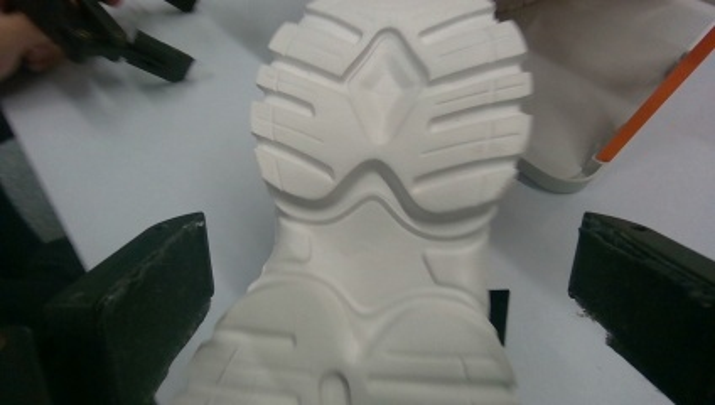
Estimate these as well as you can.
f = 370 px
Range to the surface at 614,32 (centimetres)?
28.0 cm
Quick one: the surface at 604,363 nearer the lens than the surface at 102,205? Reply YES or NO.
YES
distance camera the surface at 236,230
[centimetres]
20.5 cm
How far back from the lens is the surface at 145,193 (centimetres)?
21.7 cm
